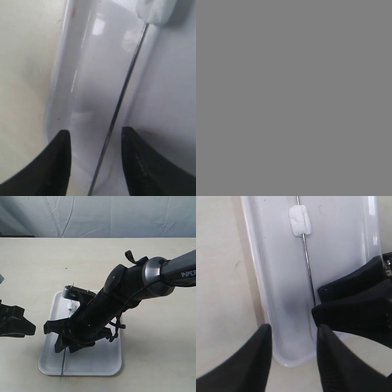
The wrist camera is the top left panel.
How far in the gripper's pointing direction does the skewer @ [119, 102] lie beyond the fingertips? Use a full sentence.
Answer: In the gripper's forward direction, the gap from the tips to the skewer @ [119, 102] measures 2.0 centimetres.
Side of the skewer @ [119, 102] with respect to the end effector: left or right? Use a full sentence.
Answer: In this image, the skewer @ [119, 102] sits on the gripper's right.
